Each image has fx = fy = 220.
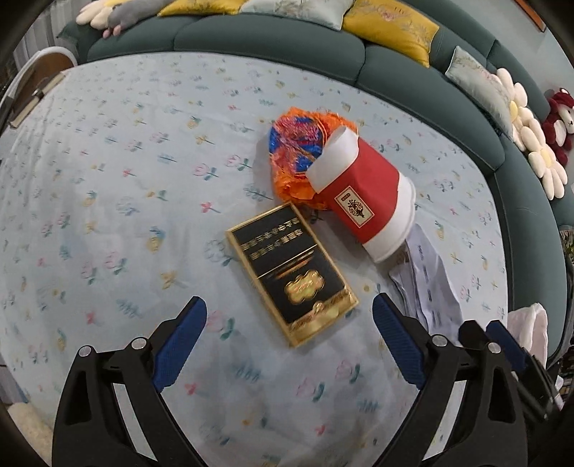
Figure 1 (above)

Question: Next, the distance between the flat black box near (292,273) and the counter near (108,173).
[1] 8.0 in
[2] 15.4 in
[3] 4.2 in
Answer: 1

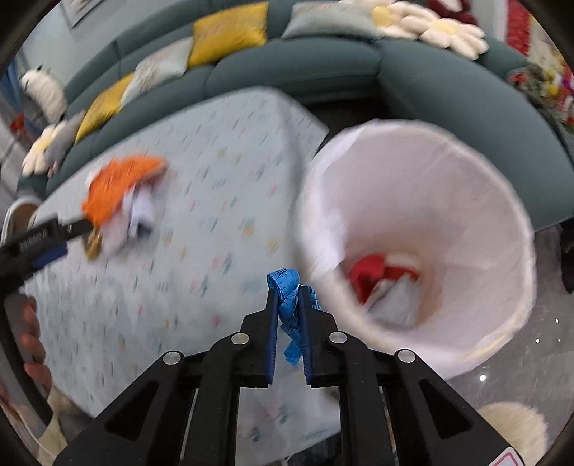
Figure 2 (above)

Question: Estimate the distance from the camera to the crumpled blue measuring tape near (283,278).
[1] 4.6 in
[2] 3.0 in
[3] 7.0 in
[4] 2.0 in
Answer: 1

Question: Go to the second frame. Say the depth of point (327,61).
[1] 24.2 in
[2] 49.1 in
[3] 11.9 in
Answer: 1

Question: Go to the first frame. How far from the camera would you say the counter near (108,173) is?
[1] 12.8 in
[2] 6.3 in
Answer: 2

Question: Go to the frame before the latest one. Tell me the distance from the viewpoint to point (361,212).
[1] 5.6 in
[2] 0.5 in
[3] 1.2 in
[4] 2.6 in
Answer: 1

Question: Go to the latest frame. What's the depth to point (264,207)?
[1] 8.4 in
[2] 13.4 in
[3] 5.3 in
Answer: 1

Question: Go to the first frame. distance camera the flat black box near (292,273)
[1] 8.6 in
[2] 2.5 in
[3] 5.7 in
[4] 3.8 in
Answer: 3

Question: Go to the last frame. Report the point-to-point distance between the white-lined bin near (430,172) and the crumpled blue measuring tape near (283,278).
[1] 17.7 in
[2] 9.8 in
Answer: 2

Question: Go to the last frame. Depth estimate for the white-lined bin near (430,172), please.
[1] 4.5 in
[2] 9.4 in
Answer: 2

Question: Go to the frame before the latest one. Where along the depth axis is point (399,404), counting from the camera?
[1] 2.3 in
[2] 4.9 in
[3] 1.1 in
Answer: 2

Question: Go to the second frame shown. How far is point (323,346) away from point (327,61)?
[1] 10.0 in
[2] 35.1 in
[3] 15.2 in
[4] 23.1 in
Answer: 2

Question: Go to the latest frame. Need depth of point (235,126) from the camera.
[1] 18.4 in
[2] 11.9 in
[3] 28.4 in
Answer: 2

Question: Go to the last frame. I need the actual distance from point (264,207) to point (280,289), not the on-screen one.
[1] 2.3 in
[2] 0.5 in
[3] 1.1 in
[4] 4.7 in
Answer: 4

